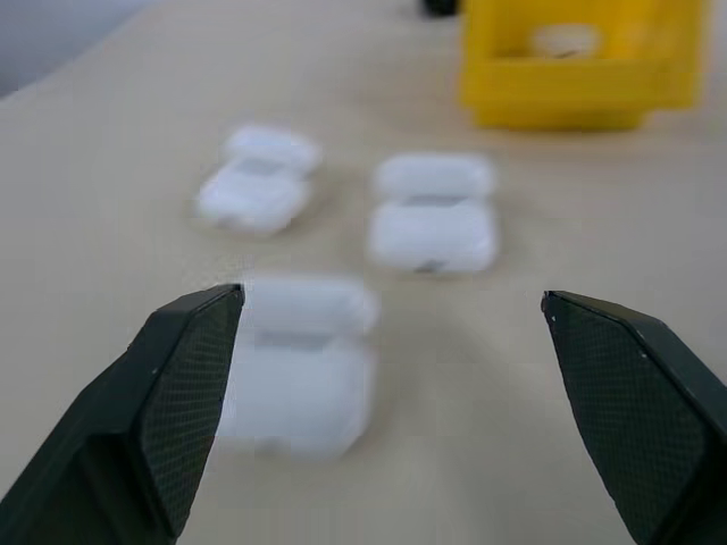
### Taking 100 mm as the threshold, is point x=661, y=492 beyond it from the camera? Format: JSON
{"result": false}

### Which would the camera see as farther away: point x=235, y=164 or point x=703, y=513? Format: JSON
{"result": "point x=235, y=164"}

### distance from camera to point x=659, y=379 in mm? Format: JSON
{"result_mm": 64}

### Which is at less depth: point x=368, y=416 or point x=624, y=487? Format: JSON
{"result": "point x=624, y=487"}

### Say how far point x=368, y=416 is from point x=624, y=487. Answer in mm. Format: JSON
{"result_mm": 80}

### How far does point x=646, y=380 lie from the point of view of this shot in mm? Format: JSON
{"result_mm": 66}

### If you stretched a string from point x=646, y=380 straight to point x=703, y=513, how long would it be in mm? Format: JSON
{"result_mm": 18}

